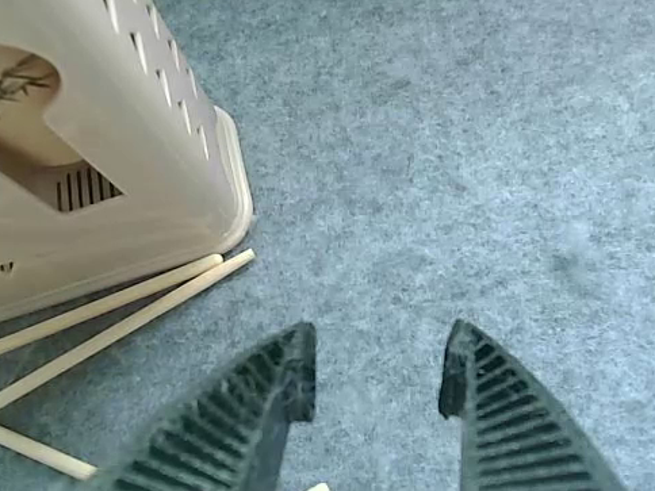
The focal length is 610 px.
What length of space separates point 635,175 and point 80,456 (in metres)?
0.23

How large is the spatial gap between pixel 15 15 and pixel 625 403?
202 mm

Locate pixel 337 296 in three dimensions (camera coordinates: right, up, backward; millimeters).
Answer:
(4, -19, -231)

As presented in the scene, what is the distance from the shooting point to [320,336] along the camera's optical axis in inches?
8.94

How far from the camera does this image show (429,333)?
0.721 ft

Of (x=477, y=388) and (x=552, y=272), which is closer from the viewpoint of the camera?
(x=477, y=388)

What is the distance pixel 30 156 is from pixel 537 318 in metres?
0.17

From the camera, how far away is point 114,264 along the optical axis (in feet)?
0.78

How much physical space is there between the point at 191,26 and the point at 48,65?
0.17 meters

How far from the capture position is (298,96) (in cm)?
26.9

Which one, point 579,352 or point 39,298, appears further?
point 39,298

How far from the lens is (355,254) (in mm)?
236

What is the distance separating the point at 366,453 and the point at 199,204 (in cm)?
10.3

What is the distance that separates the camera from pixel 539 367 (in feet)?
0.68

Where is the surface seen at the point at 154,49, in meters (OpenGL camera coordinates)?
(-0.052, 0.059, -0.185)

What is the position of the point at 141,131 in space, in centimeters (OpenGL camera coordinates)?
(-5.2, 3.2, -17.4)

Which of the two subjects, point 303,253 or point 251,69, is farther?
point 251,69

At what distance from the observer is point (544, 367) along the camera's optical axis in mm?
208

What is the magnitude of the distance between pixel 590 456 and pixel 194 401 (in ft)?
0.20

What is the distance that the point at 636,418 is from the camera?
19.6 cm

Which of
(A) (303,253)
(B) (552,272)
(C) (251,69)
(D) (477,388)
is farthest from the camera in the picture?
(C) (251,69)

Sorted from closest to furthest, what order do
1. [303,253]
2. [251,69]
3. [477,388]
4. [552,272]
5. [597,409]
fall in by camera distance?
1. [477,388]
2. [597,409]
3. [552,272]
4. [303,253]
5. [251,69]

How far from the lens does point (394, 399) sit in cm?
21.4
